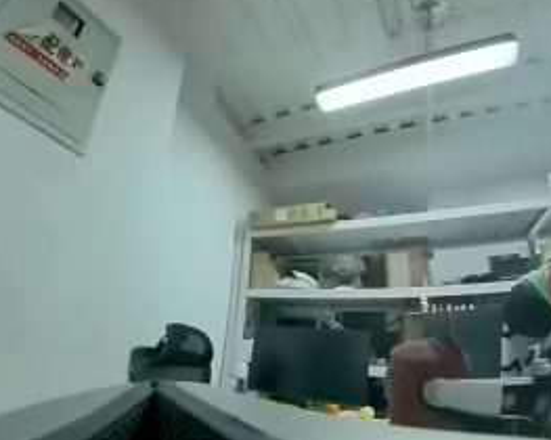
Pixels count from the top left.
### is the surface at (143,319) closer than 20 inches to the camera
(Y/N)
N

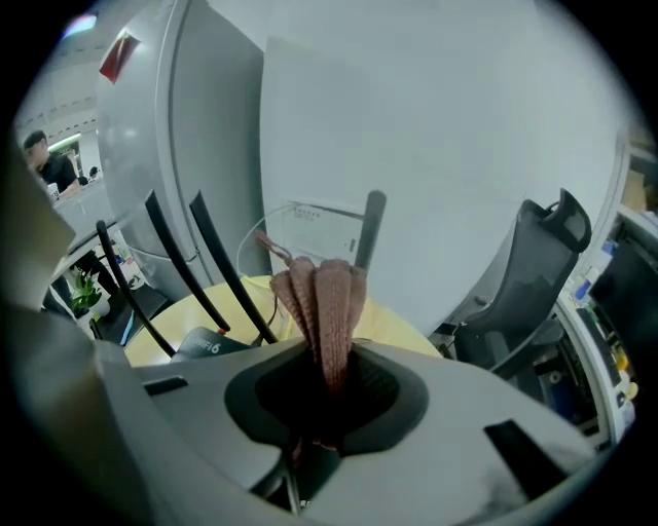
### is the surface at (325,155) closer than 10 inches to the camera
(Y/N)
N

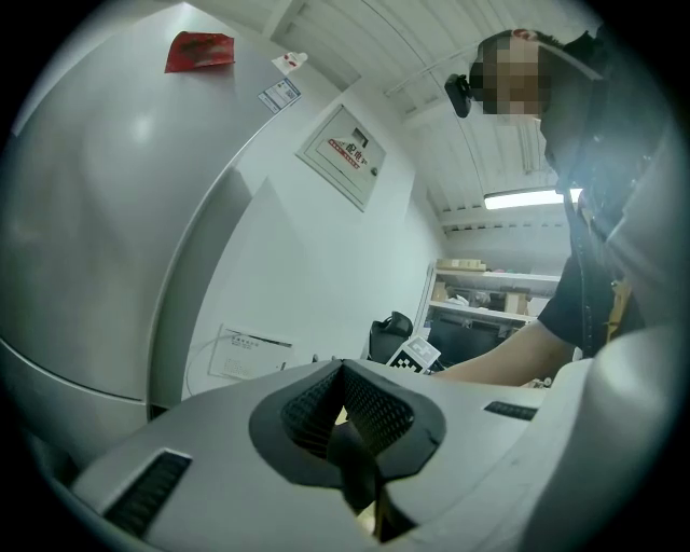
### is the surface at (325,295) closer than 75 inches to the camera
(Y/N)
Y

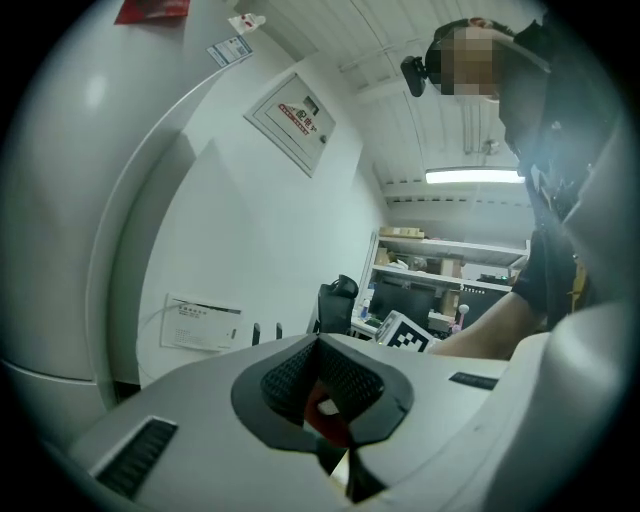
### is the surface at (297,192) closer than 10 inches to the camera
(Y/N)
N

